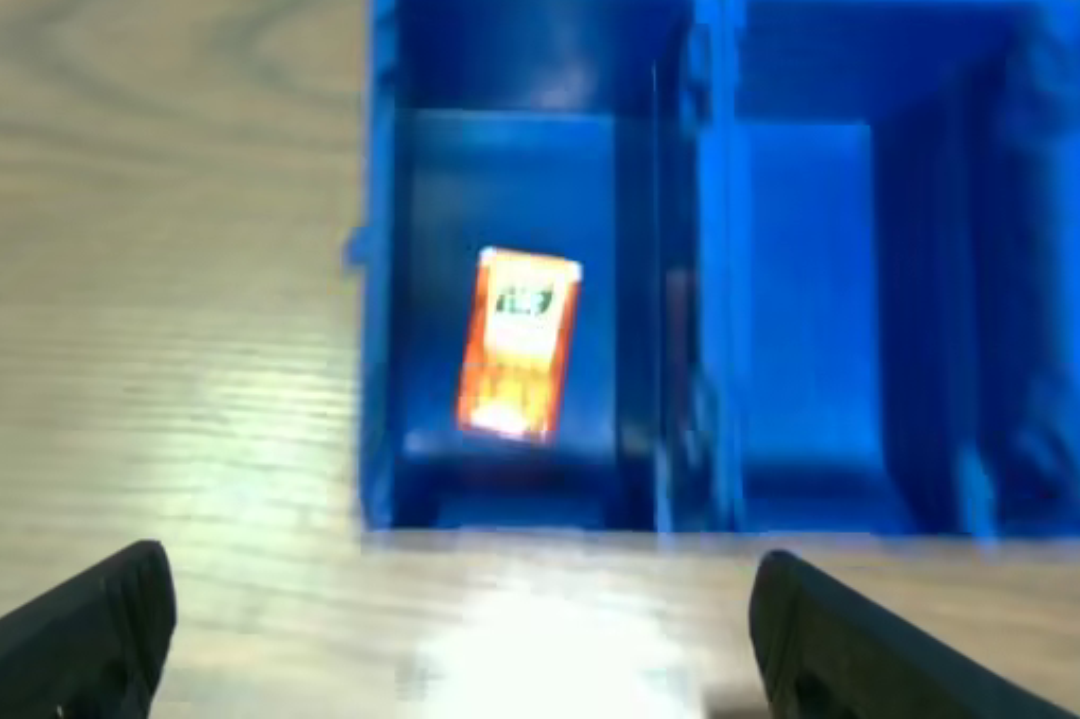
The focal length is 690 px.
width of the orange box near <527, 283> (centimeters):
3.1
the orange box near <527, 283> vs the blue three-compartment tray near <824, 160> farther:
blue three-compartment tray
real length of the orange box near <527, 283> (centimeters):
5.7
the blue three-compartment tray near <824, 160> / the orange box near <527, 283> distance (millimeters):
144
